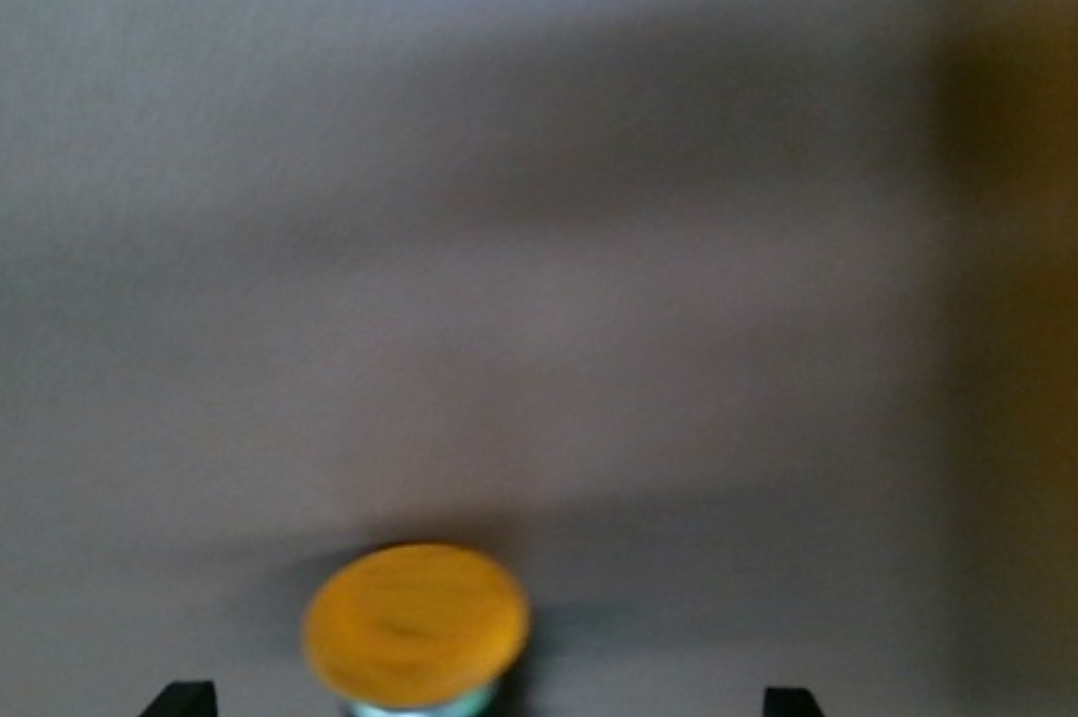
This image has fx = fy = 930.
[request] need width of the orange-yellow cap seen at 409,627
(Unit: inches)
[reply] 1.5 inches
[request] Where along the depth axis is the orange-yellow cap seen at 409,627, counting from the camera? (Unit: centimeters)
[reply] 15.7 centimeters
